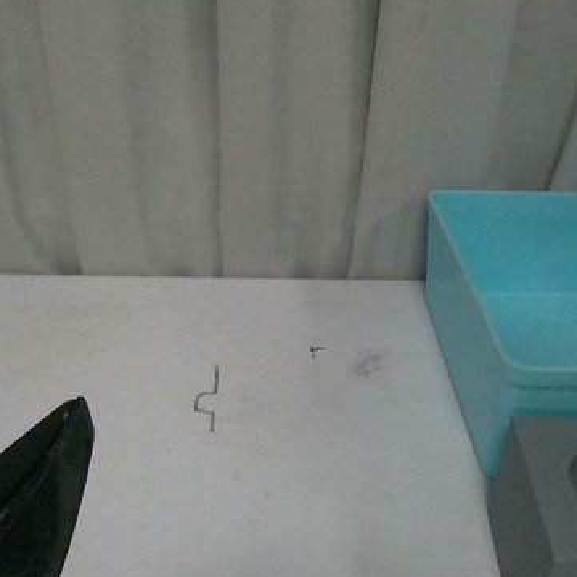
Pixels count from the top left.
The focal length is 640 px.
(1) how far from the gray cube @ x=572, y=566 are the gripper tips right now
Reply in plain English.
Solution: The gray cube @ x=572, y=566 is 23.2 cm away.
